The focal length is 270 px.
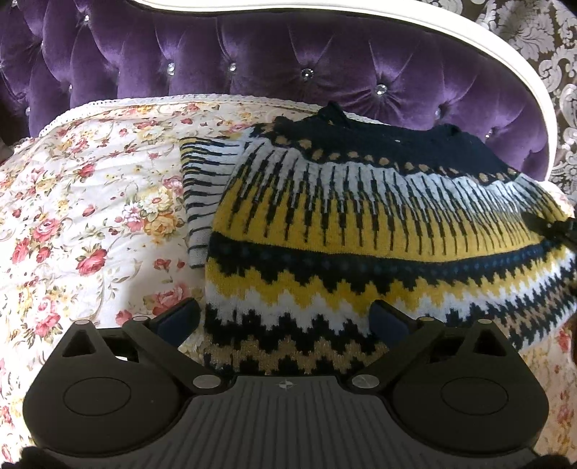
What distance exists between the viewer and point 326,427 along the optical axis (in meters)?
0.045

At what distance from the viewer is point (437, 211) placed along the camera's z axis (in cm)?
18.4

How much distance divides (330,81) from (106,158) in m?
0.267

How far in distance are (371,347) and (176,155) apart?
0.714ft

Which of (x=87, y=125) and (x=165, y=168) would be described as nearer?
(x=165, y=168)

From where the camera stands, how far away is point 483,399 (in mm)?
43

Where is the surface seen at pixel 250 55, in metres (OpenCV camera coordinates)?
(-0.044, -0.231, 0.276)

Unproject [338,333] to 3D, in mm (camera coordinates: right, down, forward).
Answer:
(26, 45, 125)

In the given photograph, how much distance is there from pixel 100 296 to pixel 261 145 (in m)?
0.151

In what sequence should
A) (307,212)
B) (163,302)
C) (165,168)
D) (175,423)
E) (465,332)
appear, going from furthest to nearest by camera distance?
1. (165,168)
2. (307,212)
3. (163,302)
4. (465,332)
5. (175,423)

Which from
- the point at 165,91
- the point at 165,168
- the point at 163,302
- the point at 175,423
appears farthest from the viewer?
the point at 165,91

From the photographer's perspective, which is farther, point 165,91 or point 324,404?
point 165,91

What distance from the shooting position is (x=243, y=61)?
283 mm

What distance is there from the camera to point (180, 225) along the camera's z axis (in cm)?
17.4

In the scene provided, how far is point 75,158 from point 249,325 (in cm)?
26.2

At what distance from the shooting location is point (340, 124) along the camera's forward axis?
10.50 inches

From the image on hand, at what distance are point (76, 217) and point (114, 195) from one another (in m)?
0.037

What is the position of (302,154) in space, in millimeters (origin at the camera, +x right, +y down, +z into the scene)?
(13, -64, 194)

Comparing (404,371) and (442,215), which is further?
(442,215)

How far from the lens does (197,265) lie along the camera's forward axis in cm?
14.3

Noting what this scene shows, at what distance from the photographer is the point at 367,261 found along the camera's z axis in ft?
0.495

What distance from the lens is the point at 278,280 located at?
0.438 feet

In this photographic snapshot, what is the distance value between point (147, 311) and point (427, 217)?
7.71 inches
